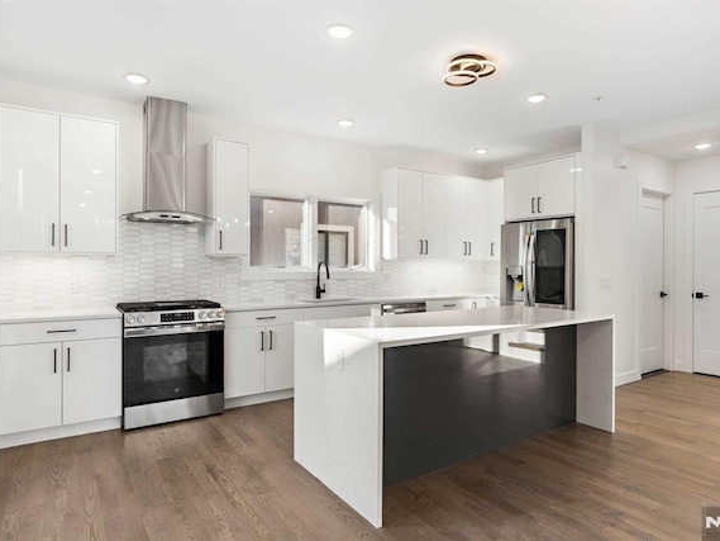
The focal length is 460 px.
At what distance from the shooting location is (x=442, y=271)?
6.31 m

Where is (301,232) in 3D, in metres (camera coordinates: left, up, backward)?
(0.64, 0.42, -5.18)

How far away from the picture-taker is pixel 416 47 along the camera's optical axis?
121 inches

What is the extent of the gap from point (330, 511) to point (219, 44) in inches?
114

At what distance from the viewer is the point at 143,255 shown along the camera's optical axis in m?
4.27

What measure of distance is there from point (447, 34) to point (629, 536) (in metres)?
2.91

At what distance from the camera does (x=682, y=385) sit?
489cm

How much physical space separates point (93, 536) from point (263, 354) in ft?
7.09

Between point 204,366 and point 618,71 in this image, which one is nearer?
point 618,71

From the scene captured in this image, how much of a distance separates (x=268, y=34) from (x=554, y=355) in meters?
3.09

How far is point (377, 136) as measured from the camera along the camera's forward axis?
517 centimetres

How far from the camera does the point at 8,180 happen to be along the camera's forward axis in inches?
136

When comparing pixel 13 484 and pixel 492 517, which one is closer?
pixel 492 517

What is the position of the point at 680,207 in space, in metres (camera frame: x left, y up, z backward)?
(-3.94, 0.78, -5.57)

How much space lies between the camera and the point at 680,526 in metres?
2.19

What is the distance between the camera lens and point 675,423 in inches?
144

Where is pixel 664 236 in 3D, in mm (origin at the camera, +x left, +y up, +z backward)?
(-3829, 428, -5692)

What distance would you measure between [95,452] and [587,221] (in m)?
4.67

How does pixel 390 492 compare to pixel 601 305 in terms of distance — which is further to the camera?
pixel 601 305

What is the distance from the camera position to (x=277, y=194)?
4970 mm

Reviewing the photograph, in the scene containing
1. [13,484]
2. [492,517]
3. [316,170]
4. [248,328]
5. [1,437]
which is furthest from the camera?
[316,170]

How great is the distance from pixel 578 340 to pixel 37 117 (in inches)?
179

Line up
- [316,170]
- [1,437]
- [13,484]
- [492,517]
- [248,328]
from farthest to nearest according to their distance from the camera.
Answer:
1. [316,170]
2. [248,328]
3. [1,437]
4. [13,484]
5. [492,517]
